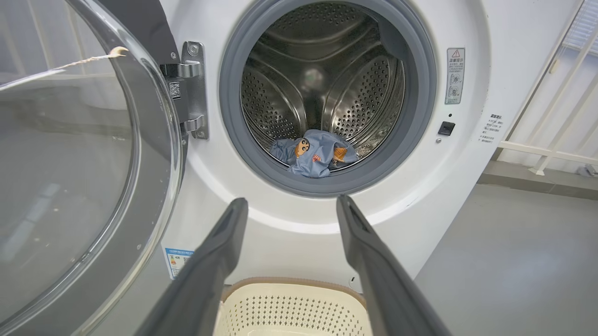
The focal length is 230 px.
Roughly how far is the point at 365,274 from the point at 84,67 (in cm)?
23.3

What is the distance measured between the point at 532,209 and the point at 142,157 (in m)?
1.61

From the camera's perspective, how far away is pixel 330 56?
605 mm

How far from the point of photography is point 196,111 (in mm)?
349

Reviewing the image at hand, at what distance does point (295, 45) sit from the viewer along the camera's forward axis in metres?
0.59

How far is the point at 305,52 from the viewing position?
606 mm

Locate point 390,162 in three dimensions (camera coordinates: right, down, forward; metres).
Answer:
(0.166, 0.002, 0.408)

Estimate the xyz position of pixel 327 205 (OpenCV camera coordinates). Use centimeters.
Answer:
(5.8, 8.9, 45.5)

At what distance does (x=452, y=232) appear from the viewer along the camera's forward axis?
85.7 centimetres

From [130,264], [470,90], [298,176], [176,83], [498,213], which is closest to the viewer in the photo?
[130,264]

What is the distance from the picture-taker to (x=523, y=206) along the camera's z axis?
3.605 feet

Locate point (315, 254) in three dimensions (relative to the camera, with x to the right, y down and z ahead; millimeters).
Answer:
(36, 202, 491)

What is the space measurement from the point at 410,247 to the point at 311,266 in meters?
0.22

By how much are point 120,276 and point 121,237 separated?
0.05m

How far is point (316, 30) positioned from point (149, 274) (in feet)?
2.40

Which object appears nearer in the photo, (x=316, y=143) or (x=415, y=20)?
(x=415, y=20)

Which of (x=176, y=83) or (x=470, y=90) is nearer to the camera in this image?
(x=176, y=83)

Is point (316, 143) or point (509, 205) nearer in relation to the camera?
point (316, 143)

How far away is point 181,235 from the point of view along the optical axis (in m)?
0.47

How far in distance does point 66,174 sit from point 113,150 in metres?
0.04

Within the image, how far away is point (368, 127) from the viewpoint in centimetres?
71.7

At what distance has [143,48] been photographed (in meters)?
0.16

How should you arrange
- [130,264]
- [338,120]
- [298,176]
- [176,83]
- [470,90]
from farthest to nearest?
[338,120], [298,176], [470,90], [176,83], [130,264]
